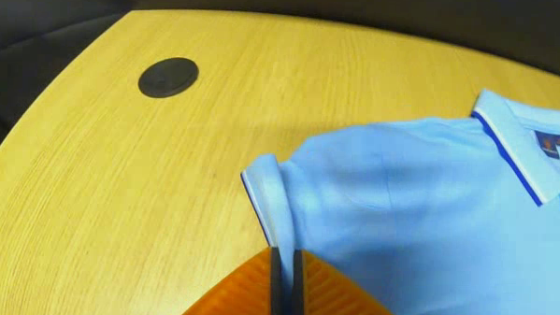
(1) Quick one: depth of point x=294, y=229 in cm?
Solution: Approximately 15.4 cm.
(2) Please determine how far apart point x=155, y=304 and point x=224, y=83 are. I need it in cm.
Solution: 17.4 cm
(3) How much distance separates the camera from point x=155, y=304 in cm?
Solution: Roughly 12.5 cm.
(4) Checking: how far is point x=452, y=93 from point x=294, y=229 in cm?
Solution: It's about 18.3 cm.
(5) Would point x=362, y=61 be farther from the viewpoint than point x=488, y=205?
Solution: Yes.
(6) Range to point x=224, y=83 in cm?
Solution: 21.5 cm, roughly.
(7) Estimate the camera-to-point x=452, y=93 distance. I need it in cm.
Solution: That's 21.8 cm.
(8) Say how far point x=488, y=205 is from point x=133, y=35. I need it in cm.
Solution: It comes to 35.8 cm.
